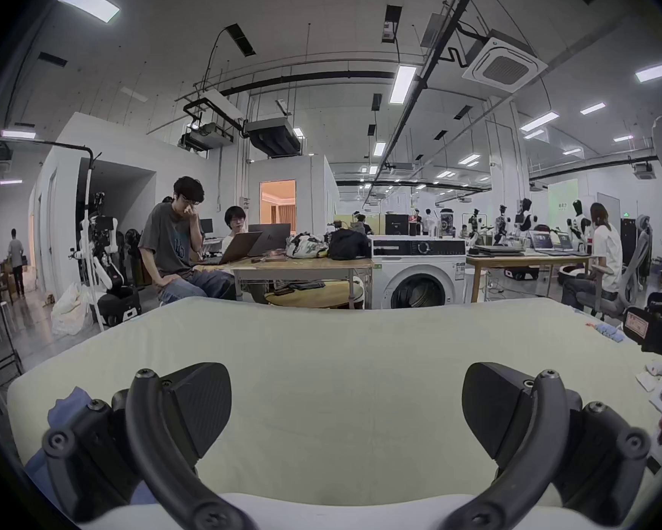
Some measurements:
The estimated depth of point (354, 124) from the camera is 6.9m.
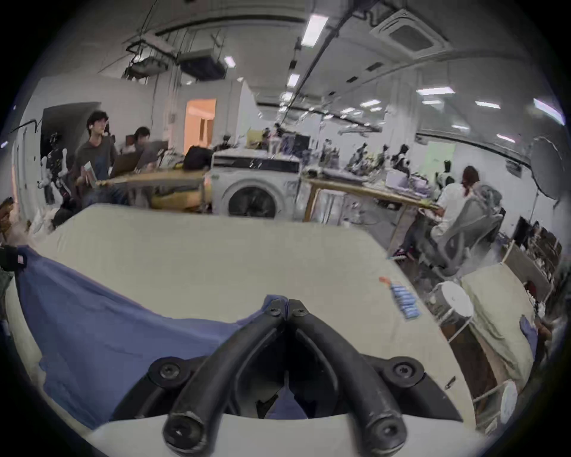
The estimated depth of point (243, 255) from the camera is 0.6m.
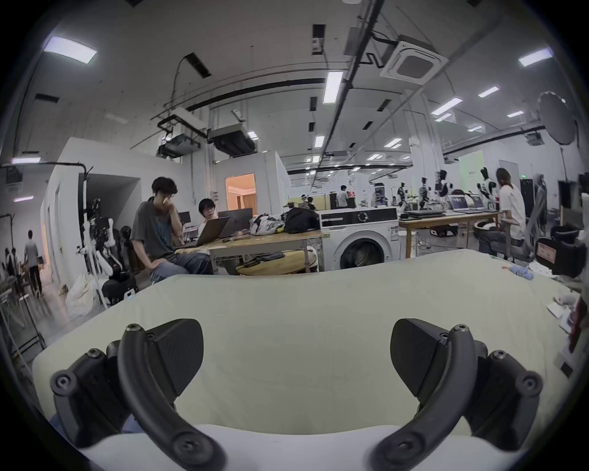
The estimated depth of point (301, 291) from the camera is 0.7m.
